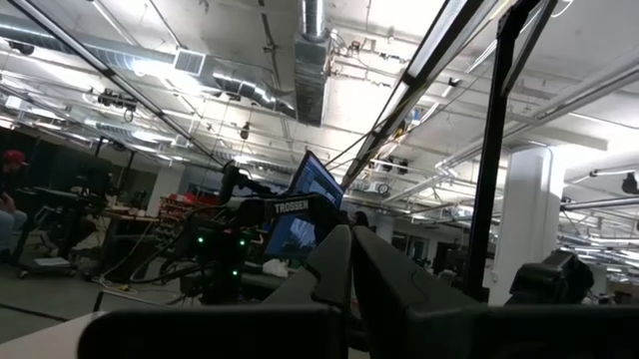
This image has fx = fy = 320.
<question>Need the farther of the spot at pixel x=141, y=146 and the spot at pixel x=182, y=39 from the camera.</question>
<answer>the spot at pixel x=141, y=146</answer>
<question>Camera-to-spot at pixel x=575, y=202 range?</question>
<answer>15.2 ft</answer>
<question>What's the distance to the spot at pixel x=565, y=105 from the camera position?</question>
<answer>9.2 ft</answer>
